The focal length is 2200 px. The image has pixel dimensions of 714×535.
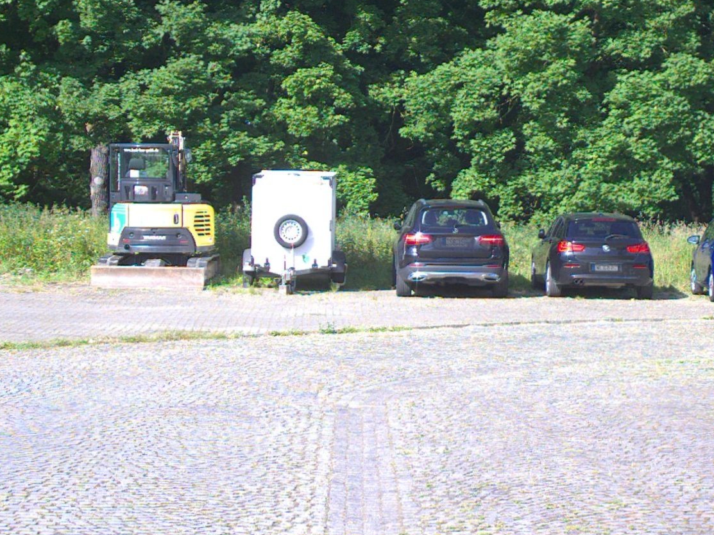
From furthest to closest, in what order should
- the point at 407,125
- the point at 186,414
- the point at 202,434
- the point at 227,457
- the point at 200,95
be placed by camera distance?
the point at 407,125 > the point at 200,95 > the point at 186,414 > the point at 202,434 > the point at 227,457

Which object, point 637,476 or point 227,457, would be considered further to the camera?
point 227,457

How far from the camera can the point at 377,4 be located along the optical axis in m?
50.8

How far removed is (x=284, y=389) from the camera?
1920cm

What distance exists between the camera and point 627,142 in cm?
4910

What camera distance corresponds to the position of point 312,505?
39.9 feet

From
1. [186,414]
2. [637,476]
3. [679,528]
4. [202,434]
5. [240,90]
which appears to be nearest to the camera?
[679,528]

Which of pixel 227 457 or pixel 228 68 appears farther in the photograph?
pixel 228 68

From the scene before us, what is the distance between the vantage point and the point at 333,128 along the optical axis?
161 feet

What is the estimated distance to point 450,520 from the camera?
38.4ft

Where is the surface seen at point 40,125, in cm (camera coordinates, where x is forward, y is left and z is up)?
(4827, 696, 310)

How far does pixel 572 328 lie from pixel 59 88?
73.0 ft

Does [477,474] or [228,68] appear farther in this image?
[228,68]

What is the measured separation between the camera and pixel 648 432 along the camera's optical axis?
15563 mm

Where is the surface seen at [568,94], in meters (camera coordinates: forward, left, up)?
(50.69, -4.89, 3.97)

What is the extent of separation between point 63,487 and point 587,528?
3.05m

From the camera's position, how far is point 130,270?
38150 millimetres

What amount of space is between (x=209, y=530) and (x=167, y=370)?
33.0 feet

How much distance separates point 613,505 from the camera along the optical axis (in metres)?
12.0

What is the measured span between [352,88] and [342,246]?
12.0m

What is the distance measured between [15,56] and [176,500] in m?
39.7

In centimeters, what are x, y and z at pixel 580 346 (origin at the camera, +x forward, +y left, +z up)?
(2514, -255, -91)

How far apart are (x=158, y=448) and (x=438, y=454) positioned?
6.16 feet
